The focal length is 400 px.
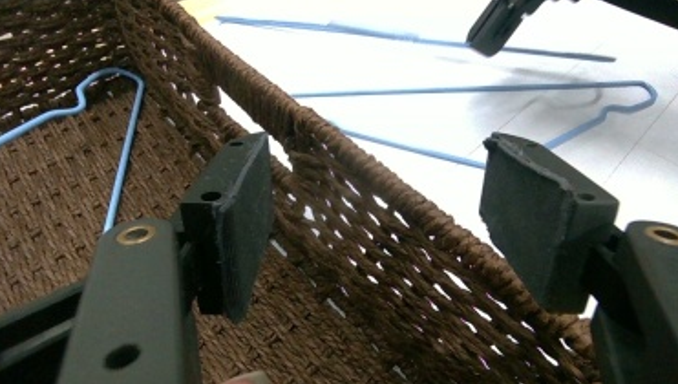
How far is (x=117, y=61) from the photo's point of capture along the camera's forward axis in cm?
33.3

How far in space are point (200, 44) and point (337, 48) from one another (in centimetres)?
21.8

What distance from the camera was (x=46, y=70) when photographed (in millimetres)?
305

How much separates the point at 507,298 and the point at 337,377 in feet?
0.39

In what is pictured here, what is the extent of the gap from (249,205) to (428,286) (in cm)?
9.0

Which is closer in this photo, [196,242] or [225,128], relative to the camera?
[196,242]

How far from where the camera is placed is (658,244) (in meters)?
0.07

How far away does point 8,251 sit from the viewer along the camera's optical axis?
24.4 cm

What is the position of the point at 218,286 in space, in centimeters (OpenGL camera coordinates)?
(-2.5, -1.9, -8.3)

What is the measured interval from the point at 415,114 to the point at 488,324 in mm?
241

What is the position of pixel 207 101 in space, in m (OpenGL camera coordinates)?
(-0.080, 0.055, -0.245)

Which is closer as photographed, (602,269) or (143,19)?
(602,269)

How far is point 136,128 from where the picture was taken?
1.025ft

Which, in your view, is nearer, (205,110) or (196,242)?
(196,242)

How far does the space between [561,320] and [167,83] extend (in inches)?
10.91

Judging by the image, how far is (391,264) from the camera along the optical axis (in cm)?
16.7

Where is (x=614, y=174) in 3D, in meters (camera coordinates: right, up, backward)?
(0.225, 0.014, -0.313)

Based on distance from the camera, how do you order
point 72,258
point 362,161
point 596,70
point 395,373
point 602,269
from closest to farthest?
point 602,269 < point 362,161 < point 395,373 < point 72,258 < point 596,70

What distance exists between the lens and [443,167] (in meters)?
0.31

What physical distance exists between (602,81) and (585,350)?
387 mm

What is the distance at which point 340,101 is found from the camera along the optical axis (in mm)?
354

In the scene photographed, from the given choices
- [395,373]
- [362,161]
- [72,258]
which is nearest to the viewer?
[362,161]

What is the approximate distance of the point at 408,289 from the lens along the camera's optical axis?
0.538ft
